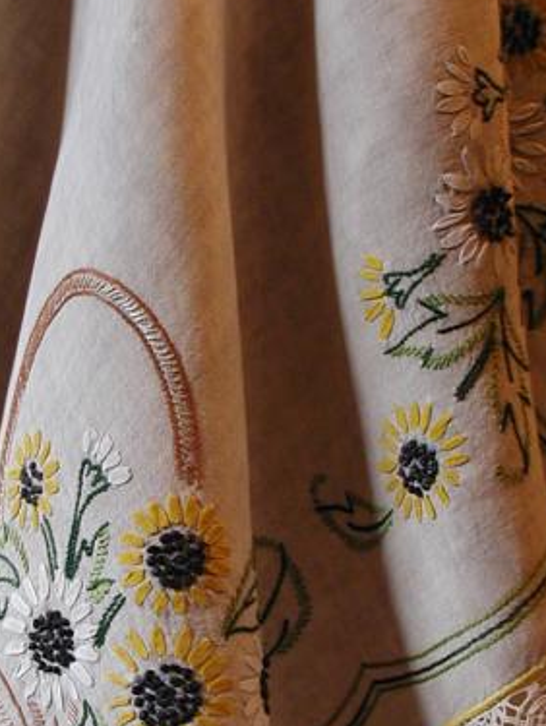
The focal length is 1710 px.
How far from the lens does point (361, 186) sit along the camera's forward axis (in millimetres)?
609

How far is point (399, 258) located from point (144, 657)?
17 centimetres

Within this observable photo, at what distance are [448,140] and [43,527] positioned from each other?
7.6 inches

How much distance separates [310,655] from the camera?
65 cm

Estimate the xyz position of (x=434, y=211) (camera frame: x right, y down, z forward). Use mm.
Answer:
(56, -52, 602)

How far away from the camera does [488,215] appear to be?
609 mm

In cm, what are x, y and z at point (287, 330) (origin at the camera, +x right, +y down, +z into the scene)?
(1, -1, 65)

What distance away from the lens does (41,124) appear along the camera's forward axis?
67cm

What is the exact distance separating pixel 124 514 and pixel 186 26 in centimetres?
16

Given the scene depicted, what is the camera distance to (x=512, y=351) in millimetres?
614

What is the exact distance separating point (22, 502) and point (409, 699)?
163 mm

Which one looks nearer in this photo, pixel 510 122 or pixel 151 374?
pixel 151 374

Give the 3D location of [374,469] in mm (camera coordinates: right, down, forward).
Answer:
(37, 39, 627)

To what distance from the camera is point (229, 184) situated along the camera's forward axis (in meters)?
0.63

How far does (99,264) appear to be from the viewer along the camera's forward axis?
0.58 meters

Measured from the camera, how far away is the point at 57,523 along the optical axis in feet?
1.90

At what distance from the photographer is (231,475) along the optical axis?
574 mm

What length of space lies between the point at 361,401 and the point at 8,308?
0.15 metres

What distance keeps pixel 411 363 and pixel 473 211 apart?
57mm
